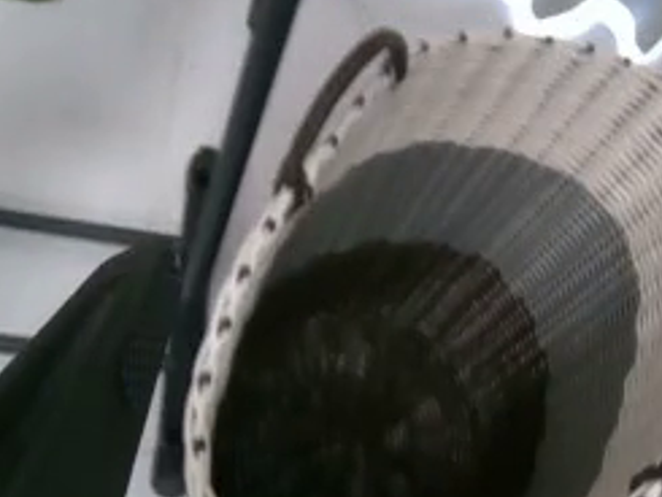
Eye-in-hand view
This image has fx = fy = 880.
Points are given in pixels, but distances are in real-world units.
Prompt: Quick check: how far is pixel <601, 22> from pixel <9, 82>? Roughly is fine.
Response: Estimated: 35 inches.

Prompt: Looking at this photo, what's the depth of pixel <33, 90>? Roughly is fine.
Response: Roughly 42 inches.

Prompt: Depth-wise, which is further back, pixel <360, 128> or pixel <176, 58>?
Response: Pixel <176, 58> sits farther back.

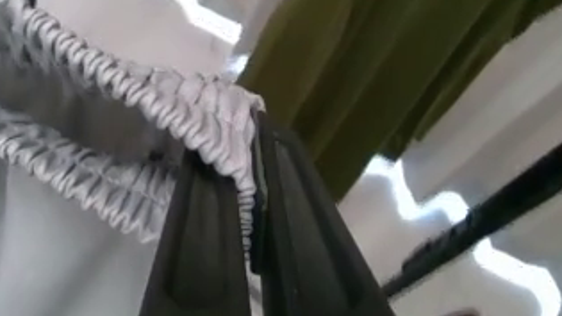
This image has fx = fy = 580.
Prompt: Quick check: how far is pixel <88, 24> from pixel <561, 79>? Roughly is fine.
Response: Estimated: 42 inches.

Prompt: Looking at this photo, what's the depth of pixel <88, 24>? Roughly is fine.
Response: Roughly 55 inches.

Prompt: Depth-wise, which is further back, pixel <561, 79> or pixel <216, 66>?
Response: Pixel <216, 66> sits farther back.

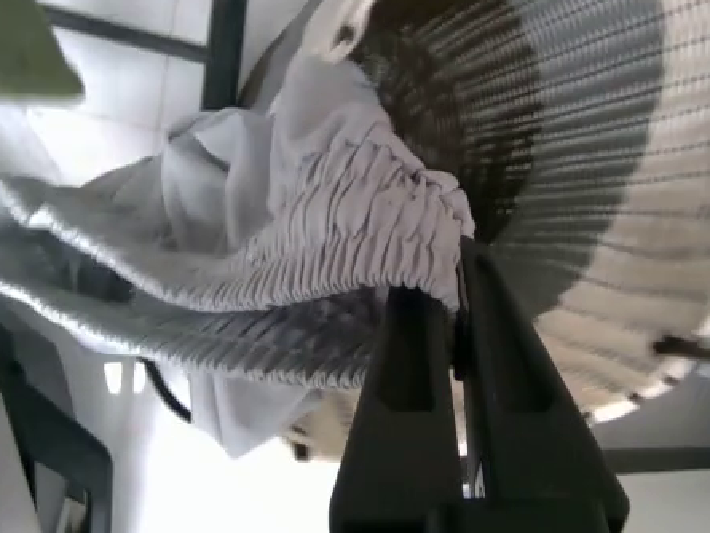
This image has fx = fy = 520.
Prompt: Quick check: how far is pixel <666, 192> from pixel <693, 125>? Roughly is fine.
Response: Estimated: 3 inches.

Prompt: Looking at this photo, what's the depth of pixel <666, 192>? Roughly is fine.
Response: Roughly 16 inches.

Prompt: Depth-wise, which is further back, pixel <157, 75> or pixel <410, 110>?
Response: Pixel <410, 110> sits farther back.

